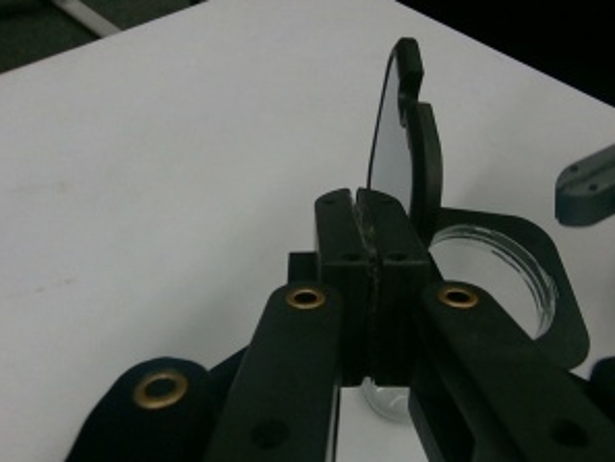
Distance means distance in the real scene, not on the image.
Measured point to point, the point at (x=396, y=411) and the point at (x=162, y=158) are 221 mm apart.
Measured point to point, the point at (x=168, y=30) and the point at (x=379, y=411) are 377 mm apart.
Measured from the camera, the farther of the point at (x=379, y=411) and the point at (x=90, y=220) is the point at (x=90, y=220).
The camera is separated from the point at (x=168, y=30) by 420 mm.
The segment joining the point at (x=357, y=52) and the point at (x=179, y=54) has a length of 172 mm.
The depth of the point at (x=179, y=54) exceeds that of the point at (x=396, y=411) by 175 mm.
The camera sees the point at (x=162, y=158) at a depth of 313 mm.
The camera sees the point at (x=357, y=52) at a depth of 449 mm.
